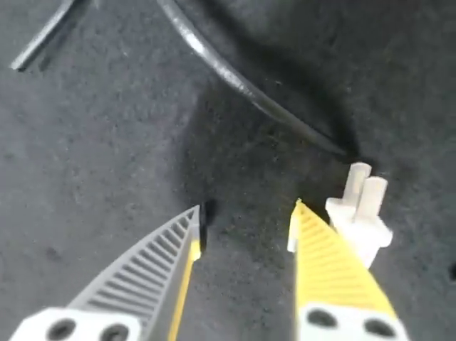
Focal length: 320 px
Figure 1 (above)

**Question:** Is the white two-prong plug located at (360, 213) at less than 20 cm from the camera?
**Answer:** Yes

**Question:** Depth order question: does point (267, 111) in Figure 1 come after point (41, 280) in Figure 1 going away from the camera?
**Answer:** No

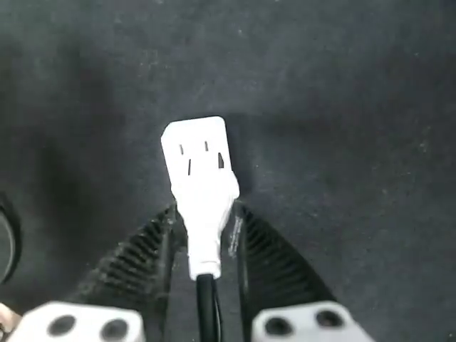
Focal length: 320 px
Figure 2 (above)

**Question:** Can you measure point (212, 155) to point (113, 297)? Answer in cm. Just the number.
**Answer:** 7.8

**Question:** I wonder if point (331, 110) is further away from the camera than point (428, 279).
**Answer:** No

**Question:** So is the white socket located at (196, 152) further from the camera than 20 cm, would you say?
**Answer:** No

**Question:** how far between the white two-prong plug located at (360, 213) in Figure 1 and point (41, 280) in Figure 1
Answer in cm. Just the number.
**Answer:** 16.6

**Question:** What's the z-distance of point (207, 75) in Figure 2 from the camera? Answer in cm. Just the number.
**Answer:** 15.6

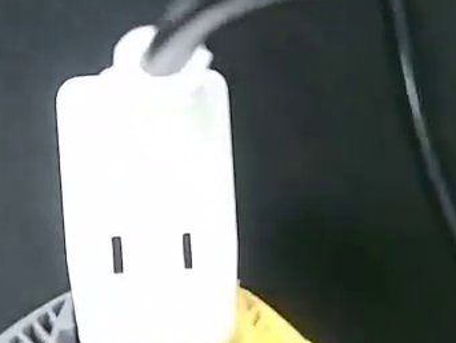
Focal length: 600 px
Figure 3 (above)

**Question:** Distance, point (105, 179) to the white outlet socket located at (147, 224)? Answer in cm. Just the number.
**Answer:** 1.1

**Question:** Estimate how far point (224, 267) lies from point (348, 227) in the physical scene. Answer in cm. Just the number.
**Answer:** 8.1

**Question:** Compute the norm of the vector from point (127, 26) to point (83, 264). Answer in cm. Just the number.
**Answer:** 10.2

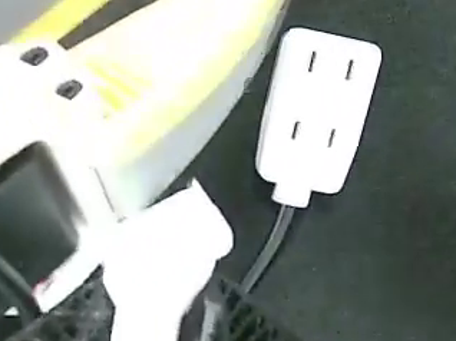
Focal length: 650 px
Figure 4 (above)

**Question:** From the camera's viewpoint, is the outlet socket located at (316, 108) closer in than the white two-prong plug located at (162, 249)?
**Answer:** No

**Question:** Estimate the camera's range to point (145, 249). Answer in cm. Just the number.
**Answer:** 12.8

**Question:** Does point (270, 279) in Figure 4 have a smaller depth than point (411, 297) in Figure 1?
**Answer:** No

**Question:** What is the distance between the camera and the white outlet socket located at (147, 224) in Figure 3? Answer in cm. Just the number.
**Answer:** 10.6

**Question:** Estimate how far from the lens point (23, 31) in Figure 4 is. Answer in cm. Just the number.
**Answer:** 14.6

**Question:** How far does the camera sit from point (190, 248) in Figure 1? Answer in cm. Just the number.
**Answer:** 11.1

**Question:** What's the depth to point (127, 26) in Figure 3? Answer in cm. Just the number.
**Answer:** 18.7

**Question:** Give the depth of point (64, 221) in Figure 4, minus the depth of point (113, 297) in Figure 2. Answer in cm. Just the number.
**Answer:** 4.4

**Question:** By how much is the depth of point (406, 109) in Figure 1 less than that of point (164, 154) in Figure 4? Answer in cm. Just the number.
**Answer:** 2.8

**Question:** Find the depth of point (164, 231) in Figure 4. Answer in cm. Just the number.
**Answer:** 13.1

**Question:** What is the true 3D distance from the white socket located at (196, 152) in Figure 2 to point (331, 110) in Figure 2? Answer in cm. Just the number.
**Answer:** 7.0

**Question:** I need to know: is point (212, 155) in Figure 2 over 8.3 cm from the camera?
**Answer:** Yes

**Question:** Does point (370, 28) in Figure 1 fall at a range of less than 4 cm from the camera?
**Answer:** No

